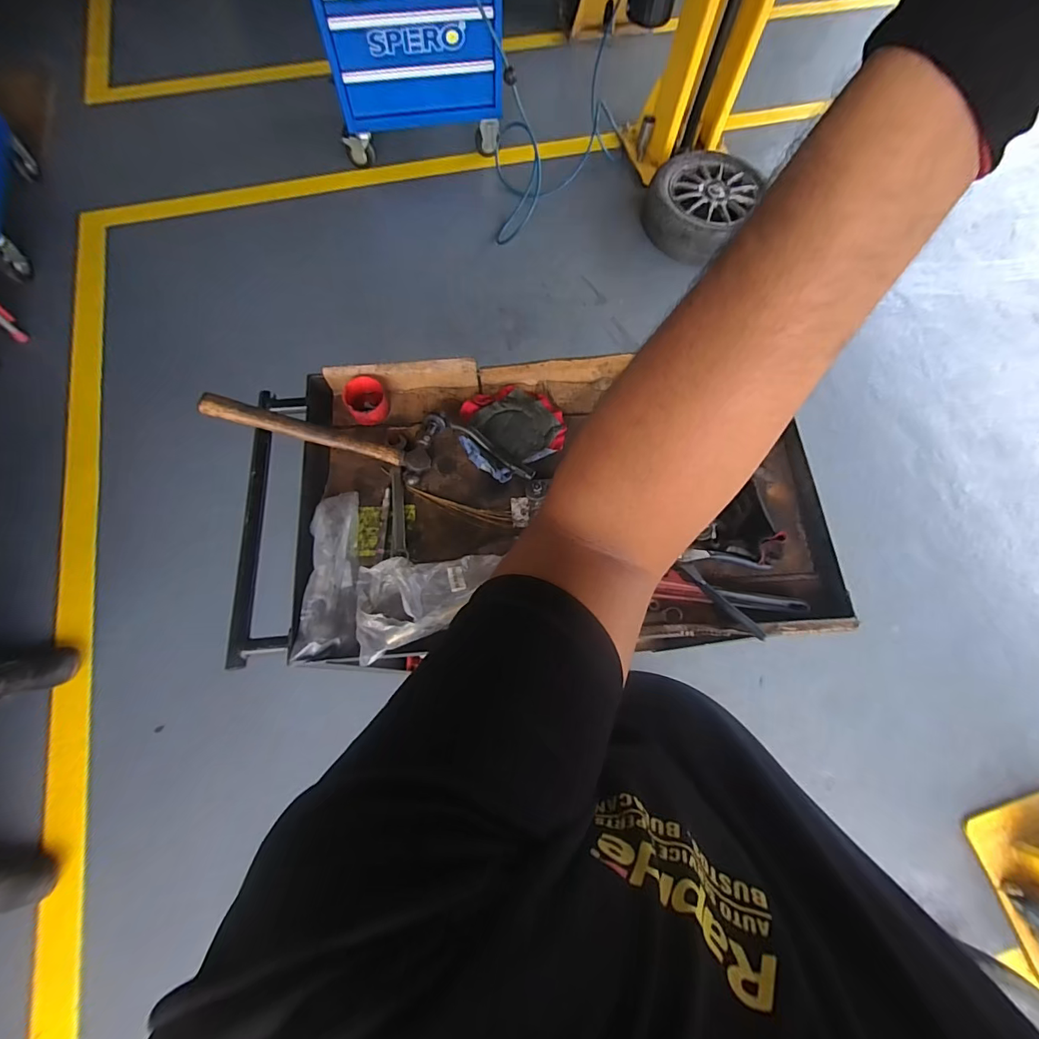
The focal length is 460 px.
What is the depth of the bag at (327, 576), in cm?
65.3
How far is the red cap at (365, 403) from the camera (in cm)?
77.1
